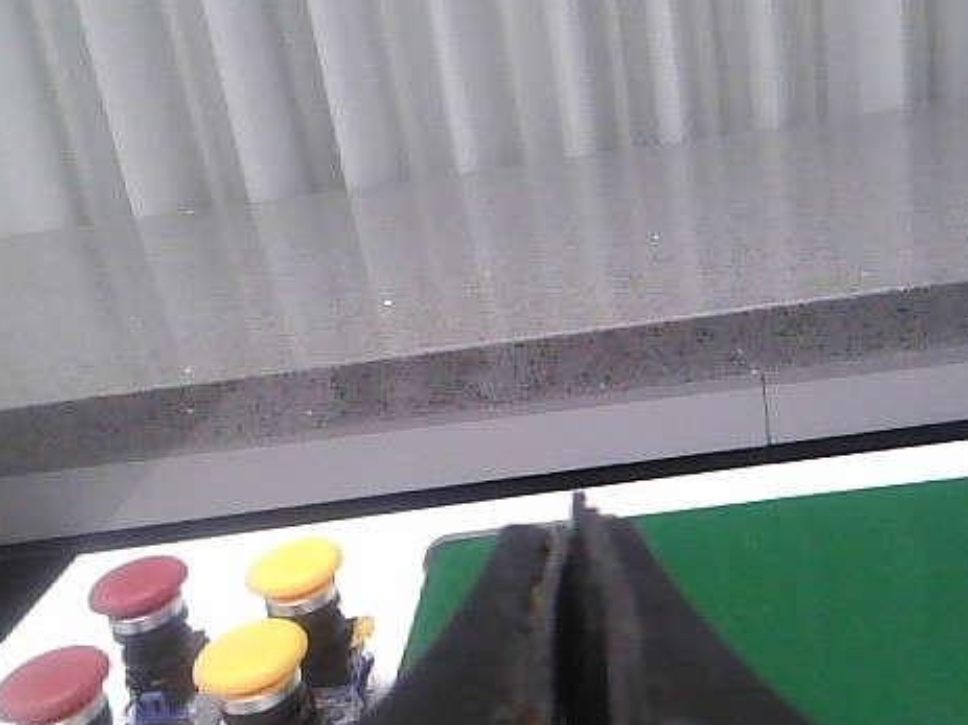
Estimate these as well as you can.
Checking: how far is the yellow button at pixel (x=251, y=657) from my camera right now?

35.7 cm.

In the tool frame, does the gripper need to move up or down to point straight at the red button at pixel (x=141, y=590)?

Down.

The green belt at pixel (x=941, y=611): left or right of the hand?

Right.

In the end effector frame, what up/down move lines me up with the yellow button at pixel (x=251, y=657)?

Down by 15.0 cm.

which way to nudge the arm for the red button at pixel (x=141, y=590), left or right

Left.

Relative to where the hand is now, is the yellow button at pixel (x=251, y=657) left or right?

Left.

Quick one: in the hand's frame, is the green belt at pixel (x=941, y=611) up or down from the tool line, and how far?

Down by 12.0 cm.

